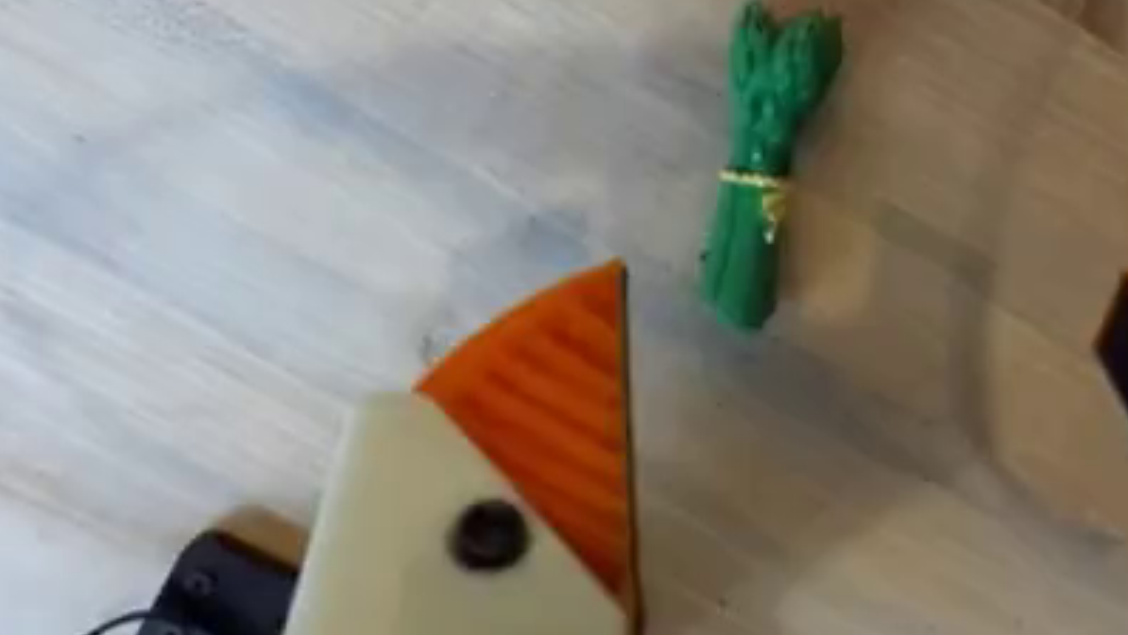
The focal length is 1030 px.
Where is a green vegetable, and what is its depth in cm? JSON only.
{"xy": [763, 163], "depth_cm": 33.2}
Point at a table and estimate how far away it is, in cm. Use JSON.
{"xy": [89, 145], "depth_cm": 33.3}
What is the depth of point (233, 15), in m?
0.333
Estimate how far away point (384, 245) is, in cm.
34.3
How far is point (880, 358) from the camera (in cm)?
35.7
